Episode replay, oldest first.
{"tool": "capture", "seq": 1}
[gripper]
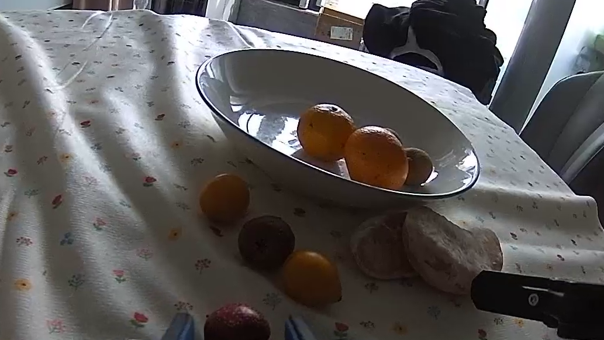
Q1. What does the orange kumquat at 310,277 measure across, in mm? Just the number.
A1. 26

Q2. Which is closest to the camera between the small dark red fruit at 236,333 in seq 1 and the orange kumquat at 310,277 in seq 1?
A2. small dark red fruit

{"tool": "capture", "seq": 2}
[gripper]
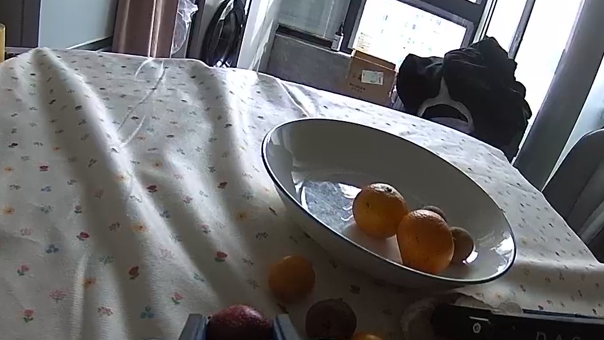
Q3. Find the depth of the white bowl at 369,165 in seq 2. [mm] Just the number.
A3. 369

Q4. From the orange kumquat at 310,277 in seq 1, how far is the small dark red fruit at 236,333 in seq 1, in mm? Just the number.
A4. 48

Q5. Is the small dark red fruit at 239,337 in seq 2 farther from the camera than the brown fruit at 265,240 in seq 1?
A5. No.

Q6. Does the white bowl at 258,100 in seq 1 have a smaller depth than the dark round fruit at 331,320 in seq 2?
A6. No.

